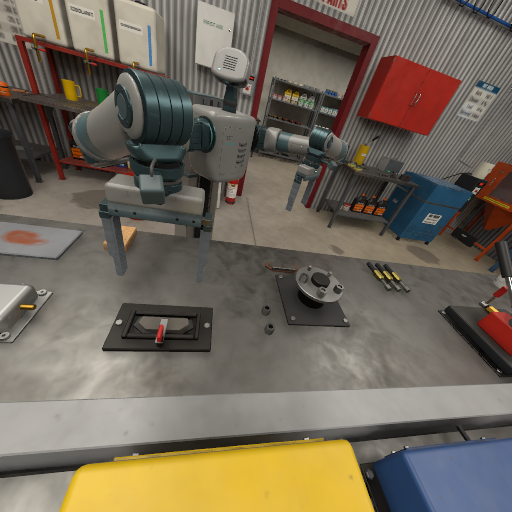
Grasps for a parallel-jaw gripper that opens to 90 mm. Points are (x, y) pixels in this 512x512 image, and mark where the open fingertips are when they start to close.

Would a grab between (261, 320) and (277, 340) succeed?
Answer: Yes

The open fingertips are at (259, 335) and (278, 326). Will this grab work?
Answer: Yes

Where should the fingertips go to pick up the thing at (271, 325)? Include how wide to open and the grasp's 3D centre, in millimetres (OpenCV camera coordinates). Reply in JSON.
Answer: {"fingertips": [[261, 326], [277, 335]], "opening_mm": 47, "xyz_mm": [35, 199, 570]}

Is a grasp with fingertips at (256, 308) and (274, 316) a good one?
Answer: Yes

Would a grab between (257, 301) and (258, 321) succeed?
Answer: No

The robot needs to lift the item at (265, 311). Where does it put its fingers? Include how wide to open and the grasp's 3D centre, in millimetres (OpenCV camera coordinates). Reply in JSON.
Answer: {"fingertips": [[258, 308], [273, 315]], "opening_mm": 46, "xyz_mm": [28, 161, 617]}

